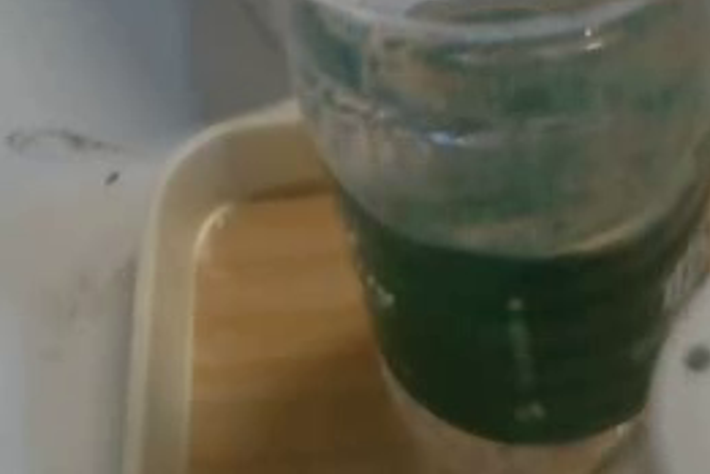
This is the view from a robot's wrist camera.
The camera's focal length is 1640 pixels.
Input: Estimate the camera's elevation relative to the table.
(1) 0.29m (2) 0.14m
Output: 1
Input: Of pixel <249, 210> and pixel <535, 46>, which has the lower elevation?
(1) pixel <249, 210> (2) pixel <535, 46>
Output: 1
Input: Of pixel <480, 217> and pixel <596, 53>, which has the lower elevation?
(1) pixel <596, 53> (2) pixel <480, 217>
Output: 2
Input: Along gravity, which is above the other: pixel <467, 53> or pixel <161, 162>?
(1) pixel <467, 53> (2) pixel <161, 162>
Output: 1
